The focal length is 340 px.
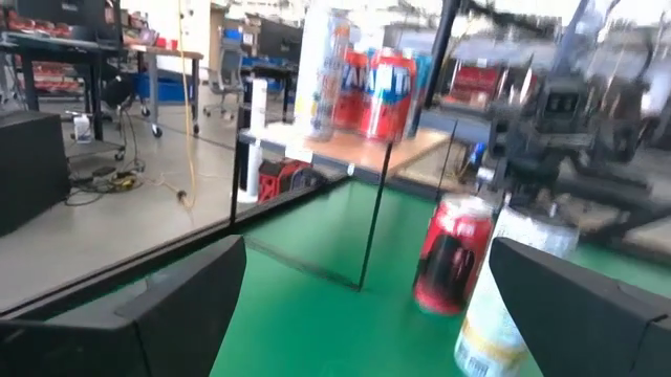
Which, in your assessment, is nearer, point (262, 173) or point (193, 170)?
point (262, 173)

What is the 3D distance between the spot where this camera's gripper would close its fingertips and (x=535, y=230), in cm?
19.9

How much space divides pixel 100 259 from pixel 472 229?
1992 millimetres

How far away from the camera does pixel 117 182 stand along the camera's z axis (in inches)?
105.09

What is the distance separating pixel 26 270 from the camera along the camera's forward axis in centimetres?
159.5

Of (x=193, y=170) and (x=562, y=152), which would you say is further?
(x=193, y=170)

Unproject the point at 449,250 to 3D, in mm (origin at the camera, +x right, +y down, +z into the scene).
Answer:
(115, 61, 353)

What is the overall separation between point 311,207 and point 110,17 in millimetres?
3499

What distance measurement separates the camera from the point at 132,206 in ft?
7.697

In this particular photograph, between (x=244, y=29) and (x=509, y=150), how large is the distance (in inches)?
171.20

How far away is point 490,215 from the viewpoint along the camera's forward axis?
0.360 meters

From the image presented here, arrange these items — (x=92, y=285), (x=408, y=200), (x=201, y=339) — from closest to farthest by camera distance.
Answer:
(x=201, y=339)
(x=92, y=285)
(x=408, y=200)

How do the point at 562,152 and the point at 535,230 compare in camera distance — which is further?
the point at 562,152

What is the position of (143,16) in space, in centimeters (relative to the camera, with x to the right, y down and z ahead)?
(-206.9, -186.2, 355.6)

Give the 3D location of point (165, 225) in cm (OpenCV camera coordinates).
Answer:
(-111.3, 21.7, 216.8)

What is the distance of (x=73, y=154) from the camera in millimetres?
2873

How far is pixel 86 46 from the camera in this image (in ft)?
9.321

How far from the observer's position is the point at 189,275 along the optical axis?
75 mm

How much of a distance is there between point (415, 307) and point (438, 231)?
0.304 ft

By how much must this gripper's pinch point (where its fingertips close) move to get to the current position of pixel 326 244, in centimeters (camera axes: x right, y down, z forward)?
(-2.7, 5.7, 37.9)

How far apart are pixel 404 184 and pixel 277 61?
3.583 m

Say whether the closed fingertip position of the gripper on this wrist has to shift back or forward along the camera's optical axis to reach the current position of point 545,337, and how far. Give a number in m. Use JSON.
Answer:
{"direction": "back", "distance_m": 0.025}

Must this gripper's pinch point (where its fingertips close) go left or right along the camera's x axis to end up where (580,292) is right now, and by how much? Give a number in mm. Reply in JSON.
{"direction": "right", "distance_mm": 43}

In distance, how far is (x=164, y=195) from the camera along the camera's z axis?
2605mm

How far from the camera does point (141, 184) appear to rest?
2.714 m

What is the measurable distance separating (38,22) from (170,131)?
5.143 ft

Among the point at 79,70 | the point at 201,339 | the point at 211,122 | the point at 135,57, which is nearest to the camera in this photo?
the point at 201,339
